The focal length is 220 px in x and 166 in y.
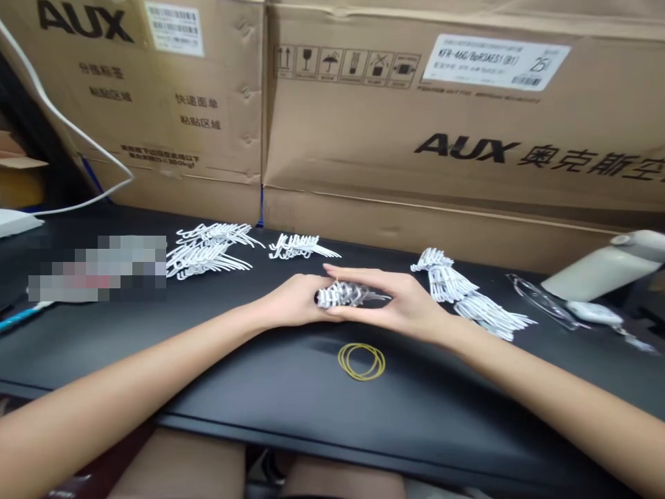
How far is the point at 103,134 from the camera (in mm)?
343

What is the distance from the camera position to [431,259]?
41.8cm

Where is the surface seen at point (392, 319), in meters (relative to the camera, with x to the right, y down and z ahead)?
(0.056, 0.090, 0.216)

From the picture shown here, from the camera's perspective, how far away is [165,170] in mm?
386

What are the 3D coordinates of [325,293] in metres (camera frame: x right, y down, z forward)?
(-0.009, 0.065, 0.242)

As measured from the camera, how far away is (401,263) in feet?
1.437

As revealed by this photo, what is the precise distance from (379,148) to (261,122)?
7.47 inches

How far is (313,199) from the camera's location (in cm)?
42.5

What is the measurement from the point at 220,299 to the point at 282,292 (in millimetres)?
143

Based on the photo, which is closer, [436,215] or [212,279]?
[212,279]

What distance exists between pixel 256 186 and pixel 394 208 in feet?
0.890

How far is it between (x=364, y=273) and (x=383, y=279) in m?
0.023

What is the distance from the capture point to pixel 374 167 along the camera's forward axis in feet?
1.211

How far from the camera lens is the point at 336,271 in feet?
0.822

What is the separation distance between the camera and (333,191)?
41.2cm

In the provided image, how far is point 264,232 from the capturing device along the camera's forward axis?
527mm

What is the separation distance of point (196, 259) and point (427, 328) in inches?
12.09

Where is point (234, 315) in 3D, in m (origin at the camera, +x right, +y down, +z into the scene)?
(-0.100, 0.089, 0.211)

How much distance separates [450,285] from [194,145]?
1.709 ft
